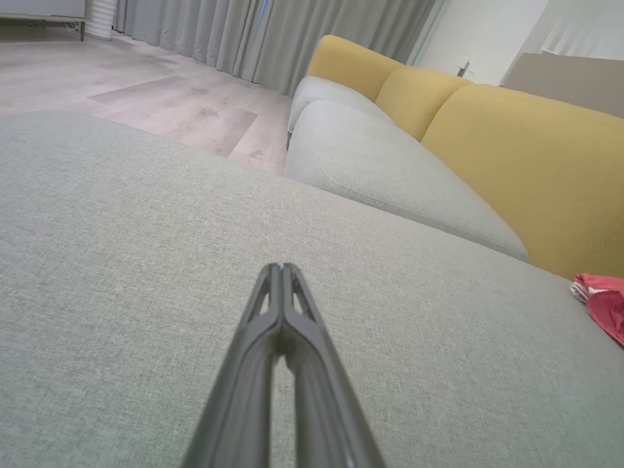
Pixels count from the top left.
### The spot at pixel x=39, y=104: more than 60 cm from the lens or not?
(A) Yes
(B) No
(A) Yes

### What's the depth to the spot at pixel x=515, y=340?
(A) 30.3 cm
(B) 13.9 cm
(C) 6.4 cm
(A) 30.3 cm

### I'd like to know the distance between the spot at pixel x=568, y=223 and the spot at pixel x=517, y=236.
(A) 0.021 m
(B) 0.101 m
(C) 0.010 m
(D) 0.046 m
(B) 0.101 m

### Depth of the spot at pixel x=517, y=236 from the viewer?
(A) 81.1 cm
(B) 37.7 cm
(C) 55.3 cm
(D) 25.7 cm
(A) 81.1 cm

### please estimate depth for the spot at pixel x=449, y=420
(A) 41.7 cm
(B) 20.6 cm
(B) 20.6 cm

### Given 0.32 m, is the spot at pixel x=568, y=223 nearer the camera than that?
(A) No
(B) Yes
(A) No

